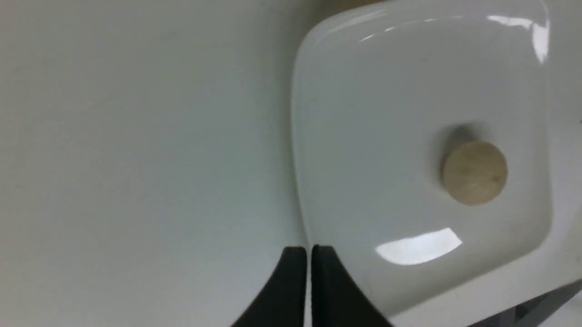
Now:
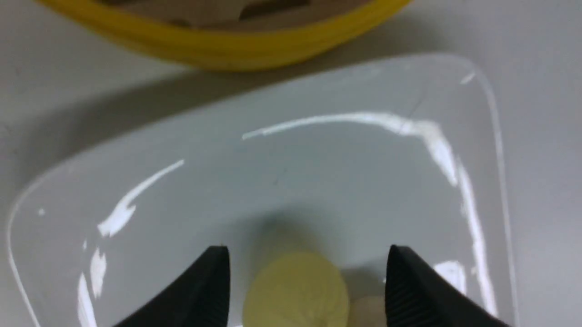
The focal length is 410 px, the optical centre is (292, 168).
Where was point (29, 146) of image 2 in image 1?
[287, 12]
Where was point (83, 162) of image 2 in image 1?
[322, 27]
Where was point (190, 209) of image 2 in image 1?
[373, 72]
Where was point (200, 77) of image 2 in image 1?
out of view
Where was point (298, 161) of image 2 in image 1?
[439, 48]
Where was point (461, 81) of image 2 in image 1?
[529, 12]
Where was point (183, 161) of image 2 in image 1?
[376, 37]
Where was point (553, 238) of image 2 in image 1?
[565, 127]
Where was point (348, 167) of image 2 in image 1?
[466, 57]
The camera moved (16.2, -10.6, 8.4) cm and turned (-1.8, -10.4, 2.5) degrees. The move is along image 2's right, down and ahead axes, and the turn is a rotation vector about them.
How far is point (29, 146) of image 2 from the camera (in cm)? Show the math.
Same point in image 1: (287, 12)
Lens distortion: small
Without the rotation = (287, 12) rotated by (1.8, 10.4, -2.5) degrees = (355, -6)
Disparity in x = 355 - 29 = 326 px
Pixels from centre = 355 - 292 = 63 px
Depth = (focal length · move right - pixels from centre · move ahead) / disparity = (410 · 16.2 - 63 · 8.4) / 326 = (6642 - 529.2) / 326 = 6112.8 / 326 = 18.8 cm
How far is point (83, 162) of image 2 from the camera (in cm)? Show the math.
Same point in image 1: (322, 27)
Lens distortion: small
Without the rotation = (322, 27) rotated by (1.8, 10.4, -2.5) degrees = (393, 5)
Disparity in x = 393 - 83 = 310 px
Pixels from centre = 393 - 292 = 101 px
Depth = (focal length · move right - pixels from centre · move ahead) / disparity = (410 · 16.2 - 101 · 8.4) / 310 = (6642 - 848.4) / 310 = 5793.6 / 310 = 18.7 cm
